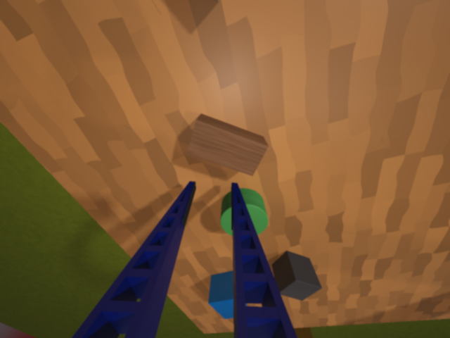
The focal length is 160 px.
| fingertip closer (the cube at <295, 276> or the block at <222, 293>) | cube |
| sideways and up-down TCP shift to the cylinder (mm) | right by 32, down by 15 |
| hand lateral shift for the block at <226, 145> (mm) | right by 10 |
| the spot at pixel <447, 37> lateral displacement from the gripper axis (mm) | right by 133 |
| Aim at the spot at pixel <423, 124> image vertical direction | up |
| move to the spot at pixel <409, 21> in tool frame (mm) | right by 108, up by 101, forward by 12 |
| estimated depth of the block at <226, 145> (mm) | 108 |
